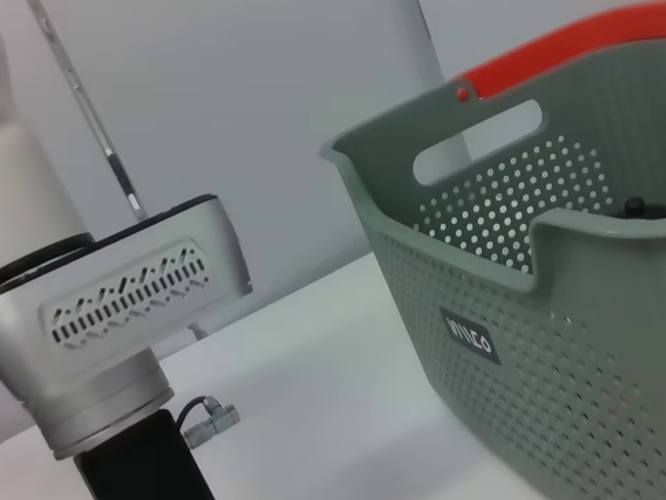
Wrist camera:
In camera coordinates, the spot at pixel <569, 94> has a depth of 60.9 cm.
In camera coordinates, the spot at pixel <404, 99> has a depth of 86.2 cm.
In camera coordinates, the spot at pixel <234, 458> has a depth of 62.5 cm.
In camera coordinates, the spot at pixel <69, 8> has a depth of 74.2 cm.
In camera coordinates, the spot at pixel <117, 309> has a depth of 35.8 cm.
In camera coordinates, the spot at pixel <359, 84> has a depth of 84.1 cm.
